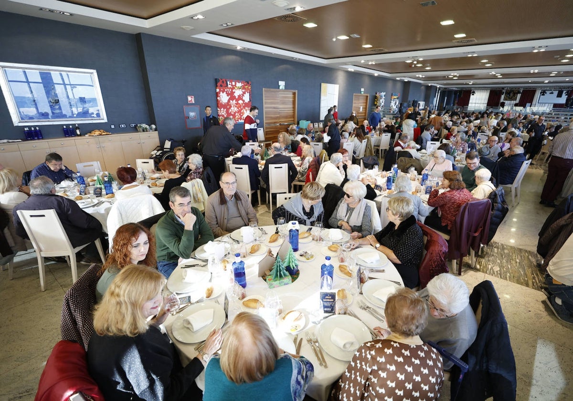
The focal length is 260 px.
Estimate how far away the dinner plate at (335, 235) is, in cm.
244.1
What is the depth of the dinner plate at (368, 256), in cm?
211.3
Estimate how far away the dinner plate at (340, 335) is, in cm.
146.8
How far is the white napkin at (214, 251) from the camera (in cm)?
211.1
